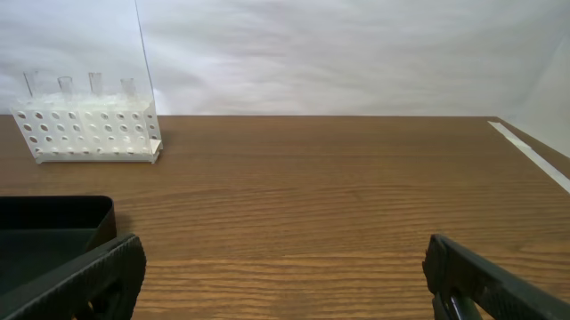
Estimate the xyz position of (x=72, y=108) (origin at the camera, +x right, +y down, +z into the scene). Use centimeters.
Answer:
(-29.8, -7.6, 40.3)

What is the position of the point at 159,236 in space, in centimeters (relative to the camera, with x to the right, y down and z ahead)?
(-14.1, 8.3, 32.5)

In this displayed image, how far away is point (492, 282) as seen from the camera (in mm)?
68

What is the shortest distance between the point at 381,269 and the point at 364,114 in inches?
16.52

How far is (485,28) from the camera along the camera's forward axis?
0.566m

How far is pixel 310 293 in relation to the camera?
0.273 meters

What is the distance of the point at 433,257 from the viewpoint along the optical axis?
0.091 m

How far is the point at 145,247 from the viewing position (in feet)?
1.020

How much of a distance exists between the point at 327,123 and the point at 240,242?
0.361m

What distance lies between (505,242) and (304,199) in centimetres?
24.4

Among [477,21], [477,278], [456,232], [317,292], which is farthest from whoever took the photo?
[477,21]

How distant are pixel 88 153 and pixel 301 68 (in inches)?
15.78

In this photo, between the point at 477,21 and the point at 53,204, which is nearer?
the point at 53,204

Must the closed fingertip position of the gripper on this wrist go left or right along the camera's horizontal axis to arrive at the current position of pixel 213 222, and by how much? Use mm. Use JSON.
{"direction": "left", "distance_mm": 87}

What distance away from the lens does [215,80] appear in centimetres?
58.3

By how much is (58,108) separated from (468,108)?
0.780 m

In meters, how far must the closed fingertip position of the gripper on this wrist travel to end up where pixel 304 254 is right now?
0.227

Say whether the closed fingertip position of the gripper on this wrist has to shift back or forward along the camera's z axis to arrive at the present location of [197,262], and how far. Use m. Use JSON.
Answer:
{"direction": "forward", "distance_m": 0.200}

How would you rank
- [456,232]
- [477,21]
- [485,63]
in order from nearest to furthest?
[456,232]
[477,21]
[485,63]

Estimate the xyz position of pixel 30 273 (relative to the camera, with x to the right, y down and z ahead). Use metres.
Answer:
(-0.245, 0.106, 0.277)

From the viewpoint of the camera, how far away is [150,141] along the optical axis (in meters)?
0.435

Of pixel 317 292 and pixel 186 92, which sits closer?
pixel 317 292

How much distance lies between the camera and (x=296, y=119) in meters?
0.617

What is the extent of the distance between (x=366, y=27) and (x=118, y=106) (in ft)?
1.479

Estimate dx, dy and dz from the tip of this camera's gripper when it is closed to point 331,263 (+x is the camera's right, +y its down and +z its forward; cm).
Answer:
(4.8, 7.7, 20.7)

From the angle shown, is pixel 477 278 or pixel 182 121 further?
pixel 182 121

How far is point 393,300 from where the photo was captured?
27.1 cm
